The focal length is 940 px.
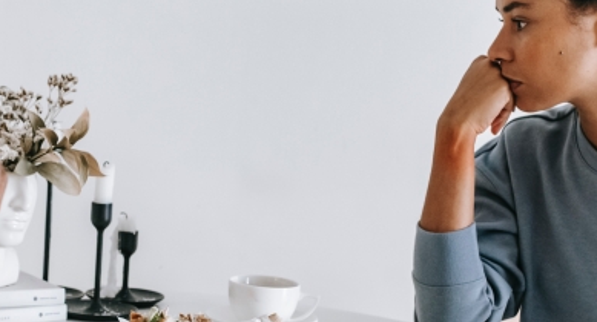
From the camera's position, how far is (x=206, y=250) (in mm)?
2618

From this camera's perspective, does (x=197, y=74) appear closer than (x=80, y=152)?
No

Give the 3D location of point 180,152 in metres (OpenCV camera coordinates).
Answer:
(-0.32, -0.02, 2.56)

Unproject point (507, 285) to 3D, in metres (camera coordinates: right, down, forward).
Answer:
(0.33, 0.20, 1.55)

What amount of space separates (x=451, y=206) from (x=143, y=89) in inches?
50.0

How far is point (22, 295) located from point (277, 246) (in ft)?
4.44

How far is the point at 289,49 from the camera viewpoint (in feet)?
8.65

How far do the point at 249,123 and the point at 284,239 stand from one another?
0.35 meters

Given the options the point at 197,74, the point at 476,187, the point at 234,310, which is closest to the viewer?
the point at 234,310

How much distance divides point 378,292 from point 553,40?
4.64 ft

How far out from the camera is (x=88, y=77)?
244cm

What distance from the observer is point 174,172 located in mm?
2555

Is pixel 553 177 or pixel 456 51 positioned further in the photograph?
pixel 456 51

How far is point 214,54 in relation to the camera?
2.57 meters

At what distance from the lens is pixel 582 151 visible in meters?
1.58

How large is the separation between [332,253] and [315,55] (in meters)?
0.57

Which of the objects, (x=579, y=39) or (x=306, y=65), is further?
(x=306, y=65)

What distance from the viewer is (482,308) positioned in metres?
1.44

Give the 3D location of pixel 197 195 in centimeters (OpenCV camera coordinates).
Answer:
(-28, 10, 259)

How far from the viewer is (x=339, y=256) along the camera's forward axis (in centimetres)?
274

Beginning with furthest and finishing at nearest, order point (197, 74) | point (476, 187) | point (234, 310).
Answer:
point (197, 74)
point (476, 187)
point (234, 310)

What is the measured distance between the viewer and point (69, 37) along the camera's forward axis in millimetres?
2413

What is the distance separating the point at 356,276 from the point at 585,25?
1.41m
